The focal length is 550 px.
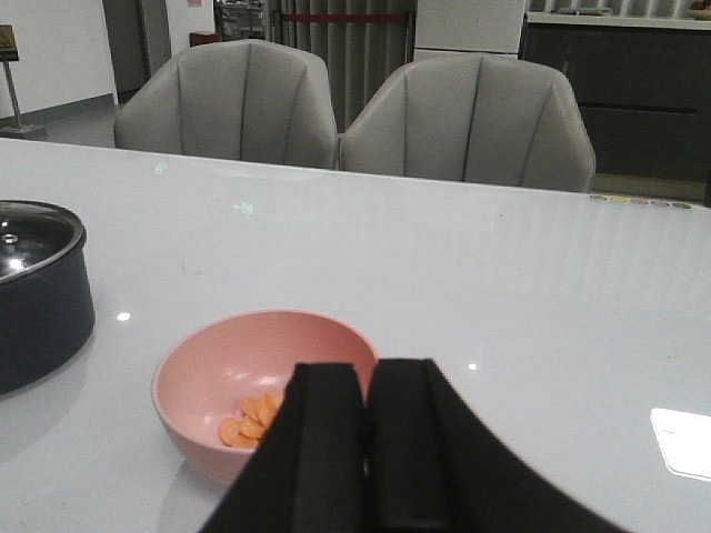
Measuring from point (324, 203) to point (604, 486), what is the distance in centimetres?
52.0

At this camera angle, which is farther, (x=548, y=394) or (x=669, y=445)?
(x=548, y=394)

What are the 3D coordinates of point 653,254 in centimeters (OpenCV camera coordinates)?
(35.0, 0.1, 64.0)

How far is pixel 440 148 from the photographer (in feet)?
3.747

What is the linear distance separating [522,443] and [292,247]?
1.156 ft

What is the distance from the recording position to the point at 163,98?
119.0 cm

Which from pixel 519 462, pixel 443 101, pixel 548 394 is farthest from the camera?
pixel 443 101

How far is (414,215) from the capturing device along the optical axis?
73.1cm

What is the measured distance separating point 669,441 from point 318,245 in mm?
393

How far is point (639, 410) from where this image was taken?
39.5 centimetres

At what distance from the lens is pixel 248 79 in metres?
1.223

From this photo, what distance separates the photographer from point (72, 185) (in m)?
0.804

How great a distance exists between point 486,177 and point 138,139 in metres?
0.736

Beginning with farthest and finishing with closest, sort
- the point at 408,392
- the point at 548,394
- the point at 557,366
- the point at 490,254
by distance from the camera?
the point at 490,254, the point at 557,366, the point at 548,394, the point at 408,392

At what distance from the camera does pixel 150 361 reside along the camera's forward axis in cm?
43.1

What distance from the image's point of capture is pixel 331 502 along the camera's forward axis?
75 millimetres

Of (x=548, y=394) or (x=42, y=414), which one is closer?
(x=42, y=414)

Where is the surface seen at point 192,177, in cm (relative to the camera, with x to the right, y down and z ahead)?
(-25.0, -12.0, 86.1)

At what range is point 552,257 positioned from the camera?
62.6cm

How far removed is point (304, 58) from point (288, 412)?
46.87 inches

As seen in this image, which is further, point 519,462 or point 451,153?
point 451,153

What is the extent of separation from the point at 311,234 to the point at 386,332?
0.739ft

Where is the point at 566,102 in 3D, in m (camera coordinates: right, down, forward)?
(0.399, -0.282, 1.028)
